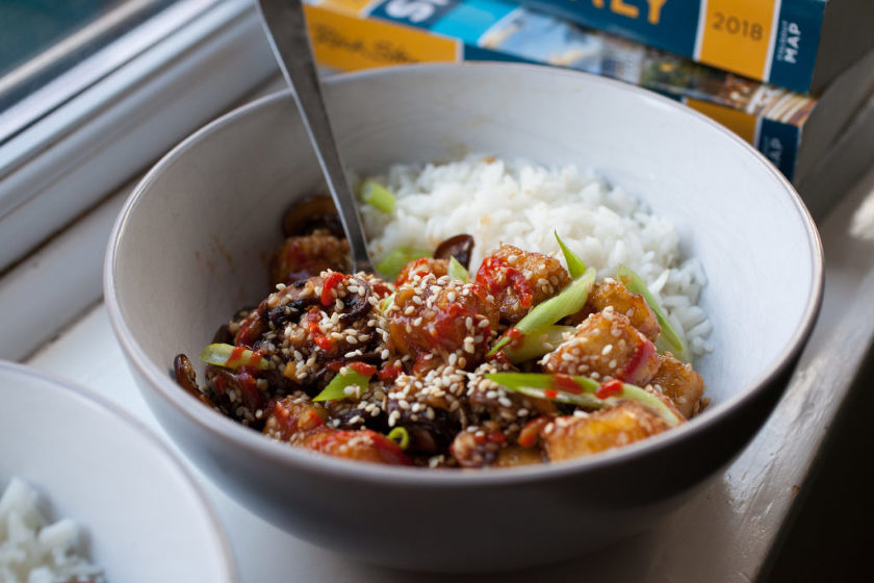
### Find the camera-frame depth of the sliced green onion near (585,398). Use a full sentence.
The estimated depth of the sliced green onion near (585,398) from the camera is 0.298 metres.

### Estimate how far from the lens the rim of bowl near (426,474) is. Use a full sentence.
Looking through the camera, the rim of bowl near (426,474) is about 0.256 metres away.

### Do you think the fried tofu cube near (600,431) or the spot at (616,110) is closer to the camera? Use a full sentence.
Of the fried tofu cube near (600,431) and the spot at (616,110), the one in front from the camera's view is the fried tofu cube near (600,431).

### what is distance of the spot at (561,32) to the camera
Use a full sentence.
The camera sees the spot at (561,32) at a depth of 0.448 metres.

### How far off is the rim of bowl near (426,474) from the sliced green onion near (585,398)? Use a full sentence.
Taking depth into account, the sliced green onion near (585,398) and the rim of bowl near (426,474) are 0.057 metres apart.

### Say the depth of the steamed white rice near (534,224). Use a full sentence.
In this image, the depth of the steamed white rice near (534,224) is roughly 0.383 metres.

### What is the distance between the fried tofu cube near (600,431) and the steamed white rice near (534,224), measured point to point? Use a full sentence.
The steamed white rice near (534,224) lies at a distance from the fried tofu cube near (600,431) of about 0.116 metres.

